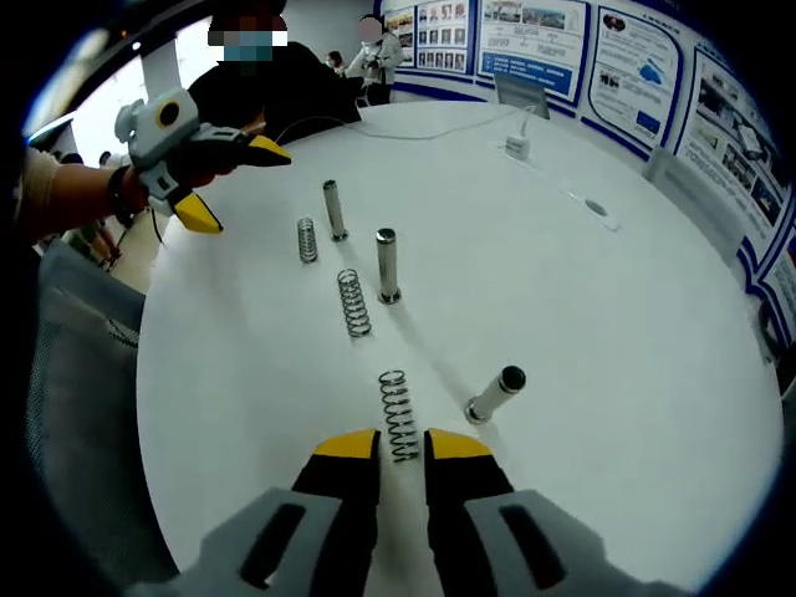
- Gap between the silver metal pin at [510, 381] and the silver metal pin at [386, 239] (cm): 8.5
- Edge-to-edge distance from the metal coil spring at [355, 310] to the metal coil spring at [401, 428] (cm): 2.9
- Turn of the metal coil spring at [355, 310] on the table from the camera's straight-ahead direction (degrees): 16
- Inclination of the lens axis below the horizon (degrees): 52
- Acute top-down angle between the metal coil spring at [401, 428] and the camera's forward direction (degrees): 10
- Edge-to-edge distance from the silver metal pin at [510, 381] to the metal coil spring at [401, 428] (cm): 3.0
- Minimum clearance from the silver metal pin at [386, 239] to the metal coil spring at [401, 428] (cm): 5.0
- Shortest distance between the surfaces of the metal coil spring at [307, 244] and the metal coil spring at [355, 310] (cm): 3.0
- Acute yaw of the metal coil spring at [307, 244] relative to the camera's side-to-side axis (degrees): 71
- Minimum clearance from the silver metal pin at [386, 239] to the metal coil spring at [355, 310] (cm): 1.1
